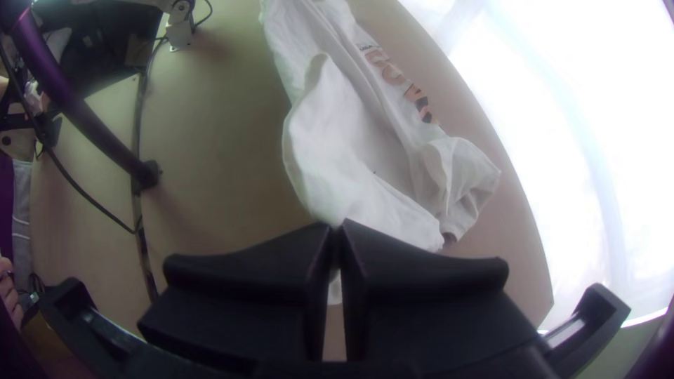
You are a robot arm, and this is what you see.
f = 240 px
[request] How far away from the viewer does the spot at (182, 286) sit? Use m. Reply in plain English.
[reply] Seen from the camera, the spot at (182, 286) lies at a depth of 0.037 m.
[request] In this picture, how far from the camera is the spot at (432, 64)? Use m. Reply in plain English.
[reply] In camera coordinates, the spot at (432, 64) has a depth of 0.560 m.
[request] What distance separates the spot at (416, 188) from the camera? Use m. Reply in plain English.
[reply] Relative to the camera, the spot at (416, 188) sits at a depth of 0.362 m.
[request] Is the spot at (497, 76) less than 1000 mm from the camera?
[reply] yes
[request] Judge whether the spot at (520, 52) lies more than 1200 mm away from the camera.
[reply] no
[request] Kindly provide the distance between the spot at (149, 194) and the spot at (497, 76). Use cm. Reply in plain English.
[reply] A string stretched from the spot at (149, 194) to the spot at (497, 76) would measure 96.8 cm.
